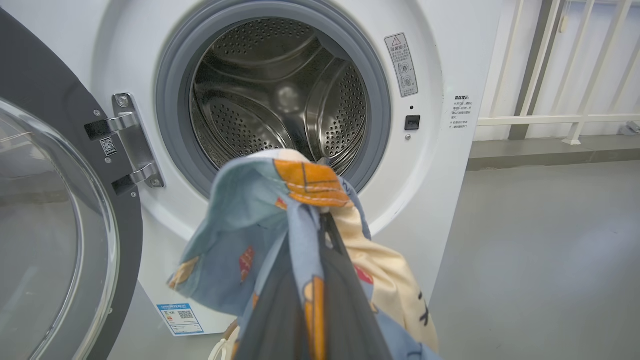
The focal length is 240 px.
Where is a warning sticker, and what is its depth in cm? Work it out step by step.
Location: (396, 40)
Edge pixels: (394, 35), (411, 94)
Apparent size = √((411 - 394)² + (94 - 35)²) = 61 px
Actual size ≈ 8.1 cm
Depth = focal length × actual size / apparent size = 240 × 8.1 / 61 = 31.9 cm
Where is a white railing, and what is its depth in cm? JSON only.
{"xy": [585, 115], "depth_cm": 120.4}
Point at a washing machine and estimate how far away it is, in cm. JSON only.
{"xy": [156, 88], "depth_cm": 30.2}
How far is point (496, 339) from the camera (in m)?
0.48
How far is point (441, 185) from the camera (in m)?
0.39
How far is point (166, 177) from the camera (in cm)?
35.8
